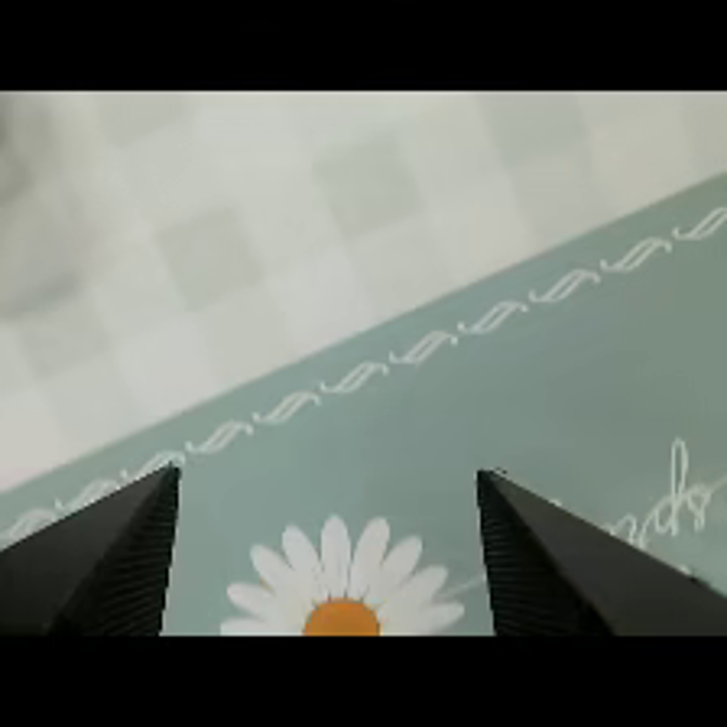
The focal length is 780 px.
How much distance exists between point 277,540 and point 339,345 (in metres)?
0.098

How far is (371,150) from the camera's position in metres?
0.344

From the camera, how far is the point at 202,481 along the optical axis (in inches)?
14.59

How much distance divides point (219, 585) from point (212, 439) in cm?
7.2

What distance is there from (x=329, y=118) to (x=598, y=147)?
0.119 meters

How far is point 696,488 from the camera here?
0.371 meters

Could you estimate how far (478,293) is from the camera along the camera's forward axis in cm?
35.6

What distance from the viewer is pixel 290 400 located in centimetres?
36.5

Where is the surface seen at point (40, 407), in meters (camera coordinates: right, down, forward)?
(-0.140, 0.015, 0.366)

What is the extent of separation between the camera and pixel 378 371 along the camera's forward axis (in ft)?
1.189

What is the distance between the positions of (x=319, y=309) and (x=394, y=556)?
0.124 metres

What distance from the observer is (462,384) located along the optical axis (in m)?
0.363

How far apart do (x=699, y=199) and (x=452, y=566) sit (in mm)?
202

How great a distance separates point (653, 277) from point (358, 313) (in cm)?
13.5

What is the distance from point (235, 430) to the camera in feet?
1.205

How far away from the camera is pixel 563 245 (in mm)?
352

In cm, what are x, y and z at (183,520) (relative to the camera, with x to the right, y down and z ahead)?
(-7.4, 6.9, 37.2)

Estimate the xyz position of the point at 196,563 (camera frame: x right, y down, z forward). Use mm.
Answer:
(-69, 90, 375)
